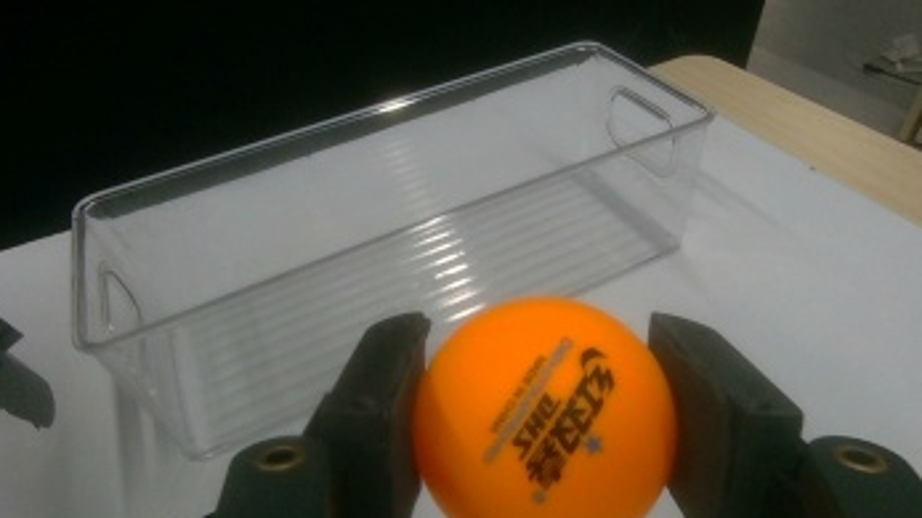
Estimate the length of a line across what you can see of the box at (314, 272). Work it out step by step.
Physical size ~ 24.6 cm
Endpoints: (80, 347), (701, 150)
Size in pixels = sqrt((701 - 80)**2 + (347 - 150)**2) = 651 px
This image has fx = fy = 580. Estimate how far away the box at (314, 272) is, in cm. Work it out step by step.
Distance from the camera = focal length * physical size / size in pixels = 580 * 24.6 / 651 = 21.9 cm
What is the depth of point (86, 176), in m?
1.07
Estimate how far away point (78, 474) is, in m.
0.23
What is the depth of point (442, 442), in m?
0.08
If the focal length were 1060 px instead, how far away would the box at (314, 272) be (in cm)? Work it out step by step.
Distance from the camera = focal length * physical size / size in pixels = 1060 * 24.6 / 651 = 40.1 cm
